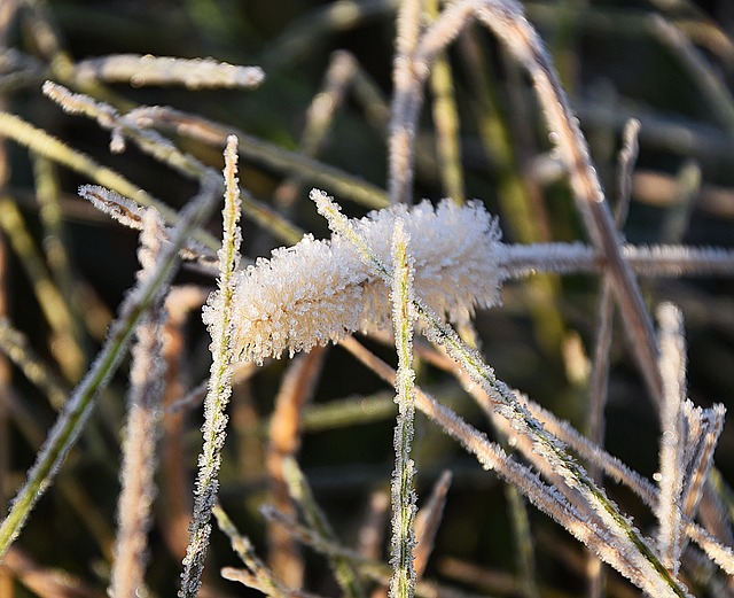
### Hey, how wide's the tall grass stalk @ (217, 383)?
3 mm

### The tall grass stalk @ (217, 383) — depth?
193 mm

